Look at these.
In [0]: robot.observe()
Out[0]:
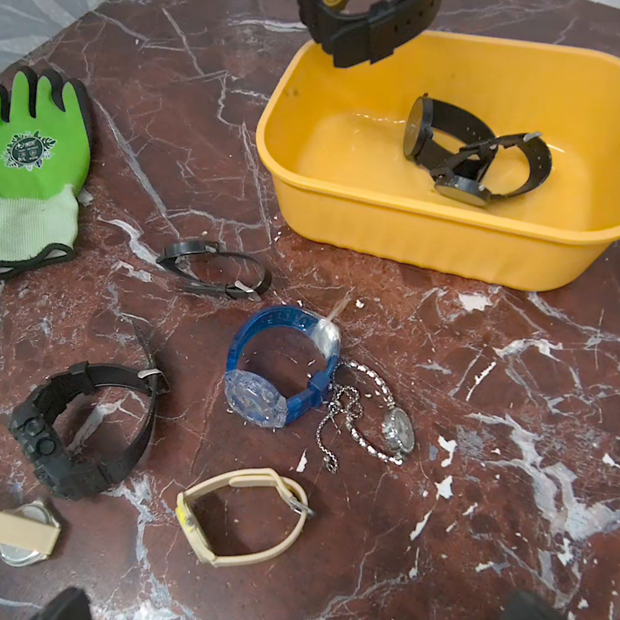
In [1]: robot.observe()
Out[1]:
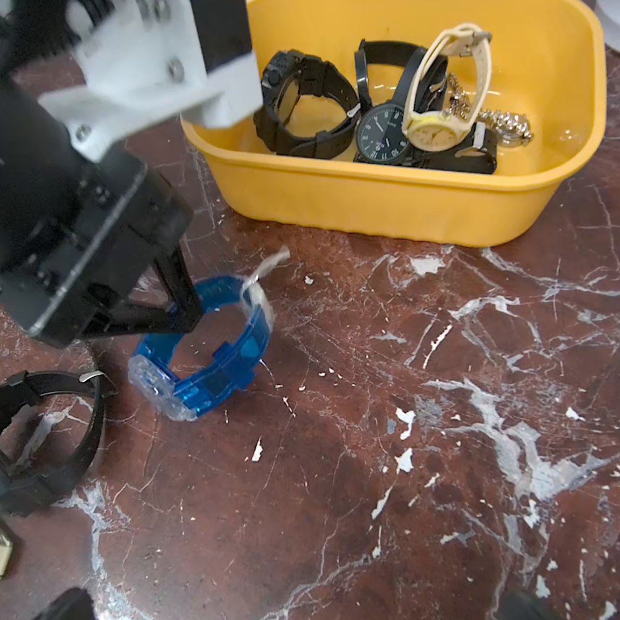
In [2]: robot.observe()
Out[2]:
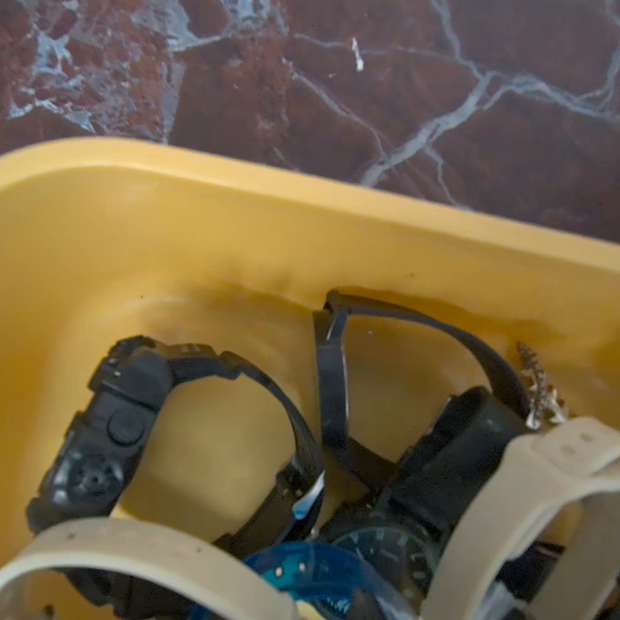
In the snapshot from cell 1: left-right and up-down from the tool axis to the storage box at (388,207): right 5 centimeters, then up 6 centimeters
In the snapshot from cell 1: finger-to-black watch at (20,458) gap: 24 centimeters
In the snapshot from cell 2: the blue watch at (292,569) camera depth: 11 centimeters
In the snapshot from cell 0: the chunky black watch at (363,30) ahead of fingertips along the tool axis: 20 centimeters
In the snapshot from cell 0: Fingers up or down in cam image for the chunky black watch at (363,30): up
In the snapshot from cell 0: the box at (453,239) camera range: 26 centimeters
